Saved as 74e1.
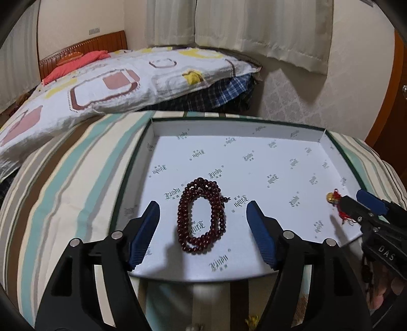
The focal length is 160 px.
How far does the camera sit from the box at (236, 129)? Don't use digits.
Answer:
Twenty-four centimetres.
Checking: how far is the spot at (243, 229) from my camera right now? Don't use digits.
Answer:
Fifteen centimetres.
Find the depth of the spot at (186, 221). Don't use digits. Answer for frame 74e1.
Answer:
Fourteen centimetres.
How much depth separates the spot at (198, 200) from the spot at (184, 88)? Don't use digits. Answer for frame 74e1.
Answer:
Thirty-six centimetres.
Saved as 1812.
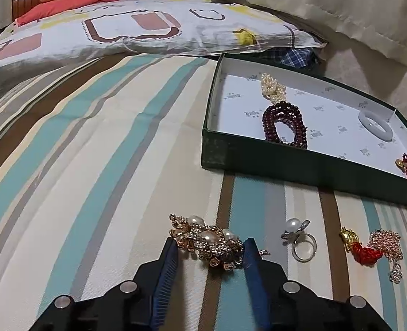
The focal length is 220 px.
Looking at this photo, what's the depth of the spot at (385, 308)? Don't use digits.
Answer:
Ten centimetres.
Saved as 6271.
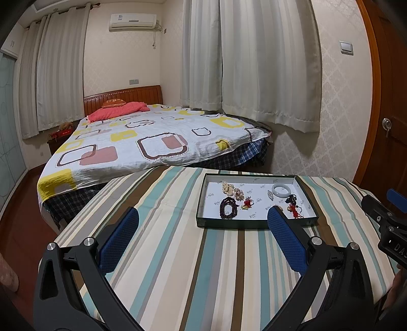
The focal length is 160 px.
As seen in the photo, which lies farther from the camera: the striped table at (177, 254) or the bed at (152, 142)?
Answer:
The bed.
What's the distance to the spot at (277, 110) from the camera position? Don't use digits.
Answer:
Ninety-seven centimetres.
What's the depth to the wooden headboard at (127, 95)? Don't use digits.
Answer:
Two hundred nineteen centimetres.
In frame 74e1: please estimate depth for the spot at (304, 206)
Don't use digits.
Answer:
Sixteen centimetres.
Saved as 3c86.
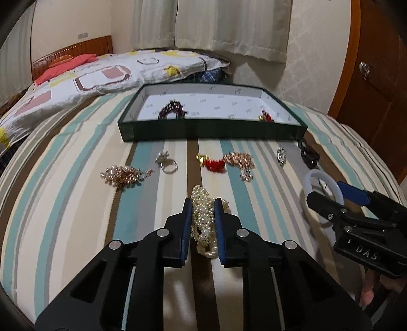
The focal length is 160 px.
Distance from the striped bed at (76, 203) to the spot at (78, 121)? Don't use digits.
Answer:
Twenty-four centimetres.
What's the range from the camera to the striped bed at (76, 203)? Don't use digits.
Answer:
Thirteen centimetres.
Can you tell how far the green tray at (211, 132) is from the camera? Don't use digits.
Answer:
Twenty-three centimetres.
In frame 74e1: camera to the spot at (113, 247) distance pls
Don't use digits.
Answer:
Six centimetres.
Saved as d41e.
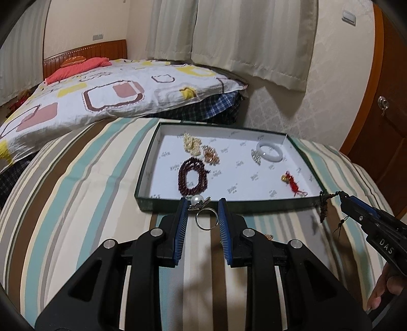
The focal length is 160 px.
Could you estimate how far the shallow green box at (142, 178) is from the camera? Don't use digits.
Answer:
Twenty-two centimetres.
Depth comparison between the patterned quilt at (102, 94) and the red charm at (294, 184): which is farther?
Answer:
The patterned quilt.
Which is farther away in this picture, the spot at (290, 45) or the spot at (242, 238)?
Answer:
The spot at (290, 45).
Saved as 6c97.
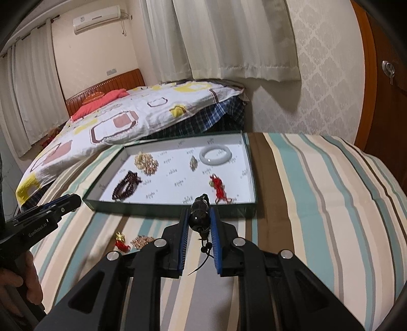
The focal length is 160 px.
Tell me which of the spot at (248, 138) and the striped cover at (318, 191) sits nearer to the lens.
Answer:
The striped cover at (318, 191).
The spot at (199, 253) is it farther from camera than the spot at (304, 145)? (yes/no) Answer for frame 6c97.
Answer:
No.
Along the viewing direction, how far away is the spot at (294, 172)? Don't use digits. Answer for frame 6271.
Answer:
One hundred three centimetres.
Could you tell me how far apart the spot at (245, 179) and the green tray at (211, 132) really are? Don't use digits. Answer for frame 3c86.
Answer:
Nine centimetres.
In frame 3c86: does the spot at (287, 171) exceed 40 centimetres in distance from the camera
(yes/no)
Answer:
No.
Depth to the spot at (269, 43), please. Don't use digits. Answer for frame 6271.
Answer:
Seventy-six centimetres.
